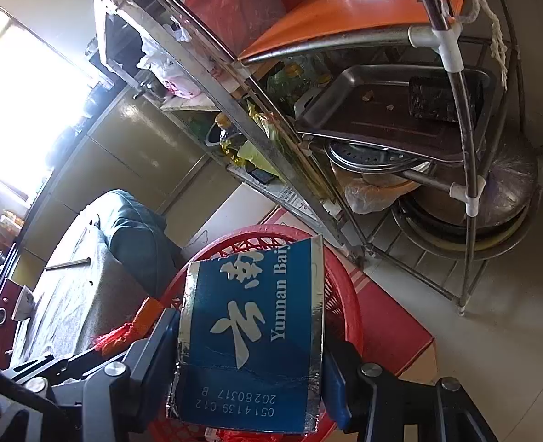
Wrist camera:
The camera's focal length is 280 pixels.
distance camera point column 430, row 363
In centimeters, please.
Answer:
Approximately 27.1 cm
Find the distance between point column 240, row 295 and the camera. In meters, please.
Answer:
Approximately 0.100 m
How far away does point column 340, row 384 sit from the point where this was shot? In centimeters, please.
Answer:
Approximately 7.4 cm
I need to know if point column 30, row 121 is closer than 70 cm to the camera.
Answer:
No
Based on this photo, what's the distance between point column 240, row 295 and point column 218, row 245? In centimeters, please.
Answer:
Approximately 20.7 cm
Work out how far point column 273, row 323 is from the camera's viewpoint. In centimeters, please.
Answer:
Approximately 9.4 cm
